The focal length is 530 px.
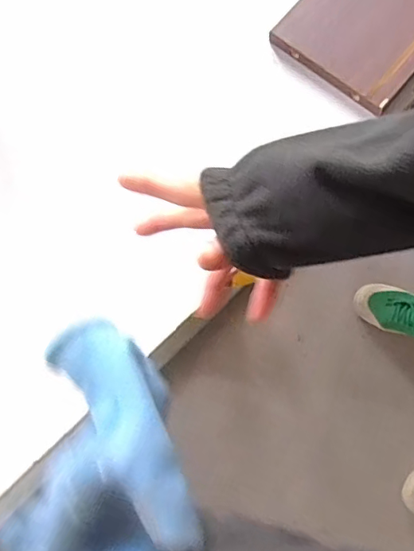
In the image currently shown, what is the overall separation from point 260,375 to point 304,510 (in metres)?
0.289

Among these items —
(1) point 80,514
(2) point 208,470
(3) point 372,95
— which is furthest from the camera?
(2) point 208,470

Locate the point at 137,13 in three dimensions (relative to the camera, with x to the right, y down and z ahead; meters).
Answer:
(-0.097, -0.370, 0.733)

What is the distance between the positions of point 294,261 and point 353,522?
3.224ft

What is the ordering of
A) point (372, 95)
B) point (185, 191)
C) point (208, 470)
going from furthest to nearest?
point (208, 470) > point (372, 95) > point (185, 191)

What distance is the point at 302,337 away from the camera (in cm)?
123.5

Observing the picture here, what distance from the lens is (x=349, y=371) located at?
1.225 meters

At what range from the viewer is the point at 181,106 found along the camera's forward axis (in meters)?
0.780

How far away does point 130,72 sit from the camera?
29.00 inches

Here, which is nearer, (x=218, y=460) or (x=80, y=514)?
(x=80, y=514)

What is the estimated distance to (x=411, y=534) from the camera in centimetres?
109.7

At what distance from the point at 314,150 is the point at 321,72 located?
0.797 feet

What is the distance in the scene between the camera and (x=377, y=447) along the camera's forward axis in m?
1.181

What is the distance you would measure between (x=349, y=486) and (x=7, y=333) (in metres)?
0.831

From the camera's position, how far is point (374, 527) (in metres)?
1.111

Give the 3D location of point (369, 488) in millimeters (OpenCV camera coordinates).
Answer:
(352, 458, 1147)

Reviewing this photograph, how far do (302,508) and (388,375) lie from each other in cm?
34.8

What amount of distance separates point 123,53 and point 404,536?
106.2cm

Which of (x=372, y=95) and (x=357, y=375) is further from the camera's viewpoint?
(x=357, y=375)

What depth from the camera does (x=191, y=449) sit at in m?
1.137

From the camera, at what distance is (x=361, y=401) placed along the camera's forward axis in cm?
121.3

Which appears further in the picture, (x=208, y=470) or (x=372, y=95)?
(x=208, y=470)

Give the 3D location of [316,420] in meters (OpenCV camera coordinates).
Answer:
(0.250, 0.325, 1.202)
